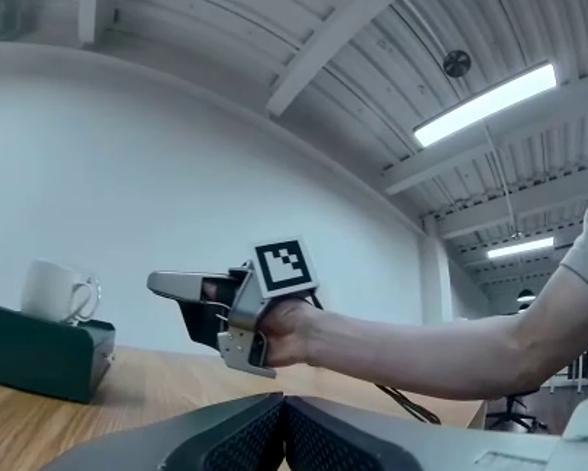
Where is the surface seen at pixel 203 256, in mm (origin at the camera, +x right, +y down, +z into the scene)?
(-527, 113, 1217)

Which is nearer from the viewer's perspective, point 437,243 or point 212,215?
point 212,215

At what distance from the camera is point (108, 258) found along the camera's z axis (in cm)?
90.0

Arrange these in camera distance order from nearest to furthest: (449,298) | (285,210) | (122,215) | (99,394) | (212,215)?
1. (99,394)
2. (122,215)
3. (212,215)
4. (285,210)
5. (449,298)

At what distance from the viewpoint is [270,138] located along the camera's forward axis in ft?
6.067

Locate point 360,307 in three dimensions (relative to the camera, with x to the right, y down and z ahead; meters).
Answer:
(0.640, 0.660, 1.953)

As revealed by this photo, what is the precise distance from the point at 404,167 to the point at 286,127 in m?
1.552

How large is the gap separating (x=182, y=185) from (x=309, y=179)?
1.112m

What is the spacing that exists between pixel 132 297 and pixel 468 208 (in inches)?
169.59

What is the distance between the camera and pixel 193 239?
1213 millimetres

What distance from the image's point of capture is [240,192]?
1504 millimetres

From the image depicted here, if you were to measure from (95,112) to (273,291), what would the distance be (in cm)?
173.6

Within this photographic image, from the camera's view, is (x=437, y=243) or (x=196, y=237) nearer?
(x=196, y=237)

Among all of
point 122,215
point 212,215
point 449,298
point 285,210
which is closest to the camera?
point 122,215

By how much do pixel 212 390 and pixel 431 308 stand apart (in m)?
3.408

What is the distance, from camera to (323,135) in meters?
2.205

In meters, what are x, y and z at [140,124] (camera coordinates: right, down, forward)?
(-0.974, -0.773, 1.207)

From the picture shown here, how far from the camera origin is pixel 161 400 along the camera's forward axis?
205mm

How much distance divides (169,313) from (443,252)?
12.377 feet

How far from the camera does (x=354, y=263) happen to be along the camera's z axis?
2.061 metres

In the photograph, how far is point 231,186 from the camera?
4.845 feet

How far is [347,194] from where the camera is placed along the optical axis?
229.5 centimetres

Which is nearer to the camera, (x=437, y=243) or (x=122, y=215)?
(x=122, y=215)
